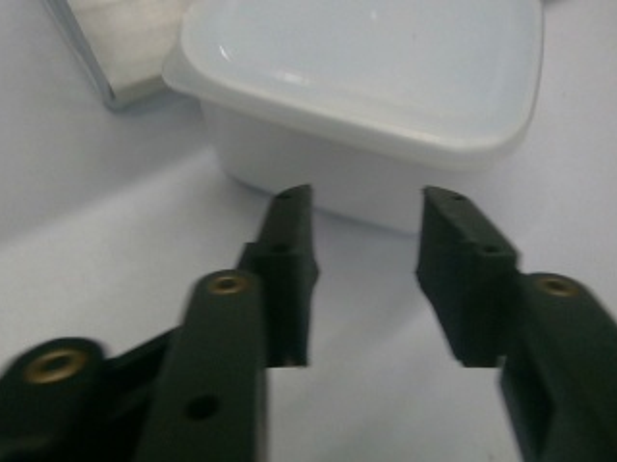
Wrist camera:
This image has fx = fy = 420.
Prompt: which one closer to camera, the point at [295, 330] or the point at [573, 235]?
Response: The nearer one is the point at [295, 330].

Prompt: Along the viewing direction, how far away is the point at [37, 295]?
Response: Roughly 16.4cm.

Prompt: So how far away from us is the point at [376, 314] in this picture?
Response: The camera is 16.2cm from the point at [376, 314].

Prompt: Can you estimate how far the point at [295, 330] is from the point at [89, 37]?
Response: Close to 20.8cm.

Prompt: Where along the depth axis is the point at [89, 37], counting from the camera?
Response: 21.8cm, roughly.

Prompt: distance from the point at [37, 295] to the point at [321, 154]?
Response: Close to 11.9cm.

Prompt: How big is the depth gap between the point at [143, 72] and the point at [321, 154]?
Response: Roughly 5.2cm farther from the camera.

